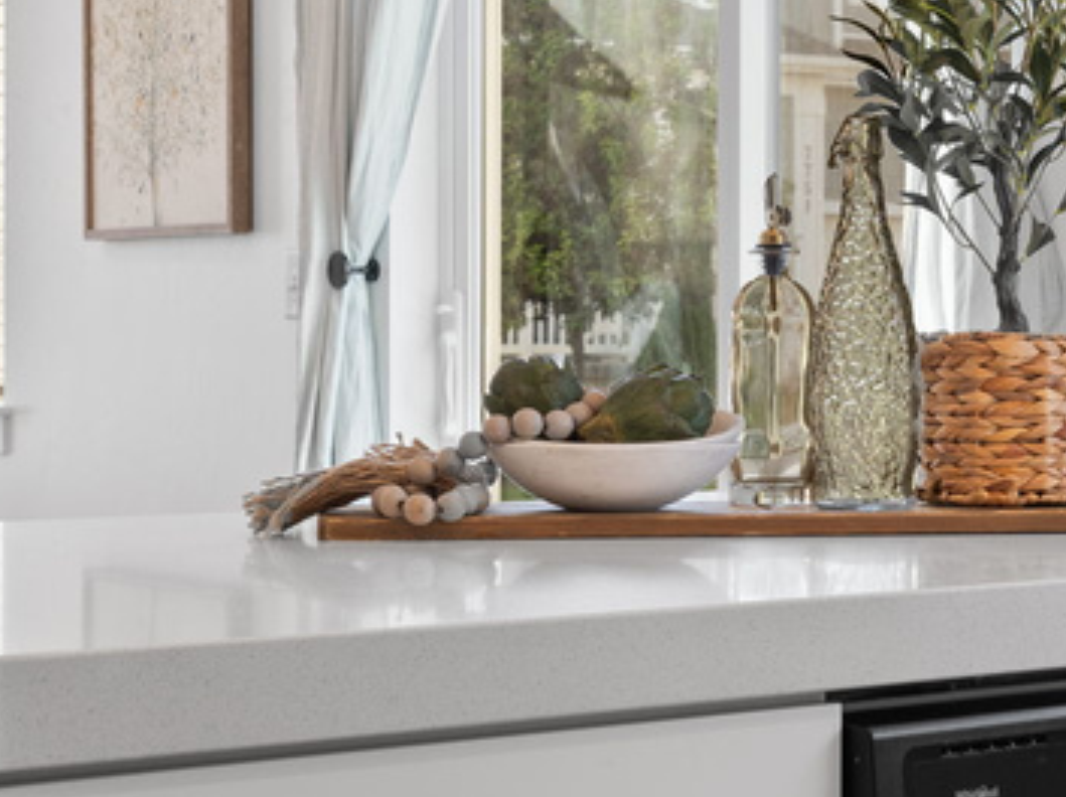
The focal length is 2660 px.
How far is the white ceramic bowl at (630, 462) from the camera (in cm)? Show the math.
Opposite edges: (498, 465), (741, 435)
Actual size ≈ 17.8 cm
Size in the image = √((741 - 498)² + (465 - 435)²) = 245 px
Distance from the camera = focal length · actual size / size in the image = 2660 · 17.8 / 245 = 193.3 cm
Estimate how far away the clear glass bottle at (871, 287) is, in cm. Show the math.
Opposite edges: (866, 116), (863, 508)
Actual size ≈ 29.7 cm
Size in the image = √((866 - 863)² + (508 - 116)²) = 392 px
Distance from the camera = focal length · actual size / size in the image = 2660 · 29.7 / 392 = 201.5 cm
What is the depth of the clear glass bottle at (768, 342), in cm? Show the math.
Opposite edges: (772, 176), (772, 506)
Actual size ≈ 25.4 cm
Size in the image = 506 - 176 = 330 px
Distance from the camera = focal length · actual size / size in the image = 2660 · 25.4 / 330 = 204.7 cm
